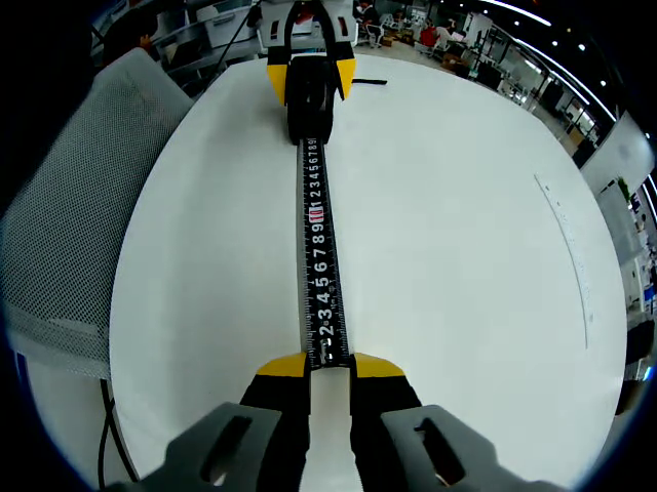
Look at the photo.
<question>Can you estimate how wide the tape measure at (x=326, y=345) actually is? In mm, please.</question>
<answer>22 millimeters</answer>
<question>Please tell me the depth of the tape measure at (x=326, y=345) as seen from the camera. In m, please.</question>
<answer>0.118 meters</answer>
